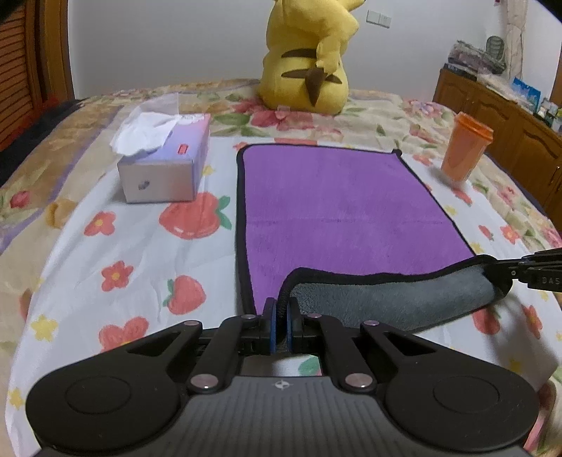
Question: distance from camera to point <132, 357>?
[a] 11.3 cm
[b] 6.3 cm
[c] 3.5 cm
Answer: [b] 6.3 cm

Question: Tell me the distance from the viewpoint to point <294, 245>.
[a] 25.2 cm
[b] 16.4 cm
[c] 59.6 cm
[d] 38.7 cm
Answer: [a] 25.2 cm

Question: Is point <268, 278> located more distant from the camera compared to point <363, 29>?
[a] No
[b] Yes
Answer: [a] No

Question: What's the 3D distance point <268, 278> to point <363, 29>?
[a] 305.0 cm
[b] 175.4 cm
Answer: [b] 175.4 cm

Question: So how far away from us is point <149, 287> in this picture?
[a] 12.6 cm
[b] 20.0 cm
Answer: [b] 20.0 cm

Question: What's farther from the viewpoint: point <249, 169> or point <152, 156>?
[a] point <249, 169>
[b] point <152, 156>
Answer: [a] point <249, 169>

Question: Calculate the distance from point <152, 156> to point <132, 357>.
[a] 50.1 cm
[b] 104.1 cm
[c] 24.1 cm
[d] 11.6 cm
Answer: [c] 24.1 cm

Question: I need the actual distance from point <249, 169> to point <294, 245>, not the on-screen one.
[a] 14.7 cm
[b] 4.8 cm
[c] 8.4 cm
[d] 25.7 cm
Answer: [a] 14.7 cm

